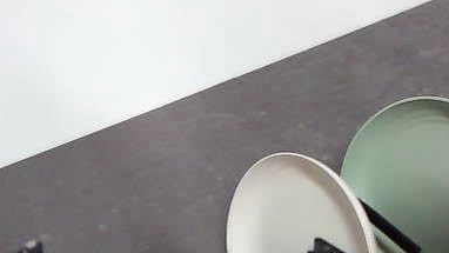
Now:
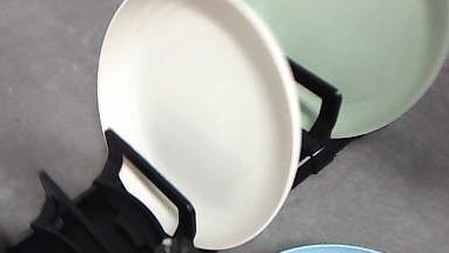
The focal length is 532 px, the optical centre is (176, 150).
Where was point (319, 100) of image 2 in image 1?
out of view
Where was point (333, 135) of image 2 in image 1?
out of view
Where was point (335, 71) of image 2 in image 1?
[422, 233]
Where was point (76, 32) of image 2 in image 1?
[214, 170]
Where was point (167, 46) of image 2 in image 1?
[285, 199]
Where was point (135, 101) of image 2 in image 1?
[256, 236]
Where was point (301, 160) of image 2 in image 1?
out of view
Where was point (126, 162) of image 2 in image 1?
out of view
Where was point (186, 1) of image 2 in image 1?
[302, 171]
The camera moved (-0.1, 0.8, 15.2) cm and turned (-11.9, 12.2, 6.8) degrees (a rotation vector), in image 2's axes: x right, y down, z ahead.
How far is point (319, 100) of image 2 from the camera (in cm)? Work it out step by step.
Same point in image 1: out of view, so can't triangulate
Depth by eye ≈ 46.1 cm
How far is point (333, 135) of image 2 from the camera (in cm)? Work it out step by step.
Same point in image 1: out of view, so can't triangulate
Depth by eye ≈ 45.9 cm
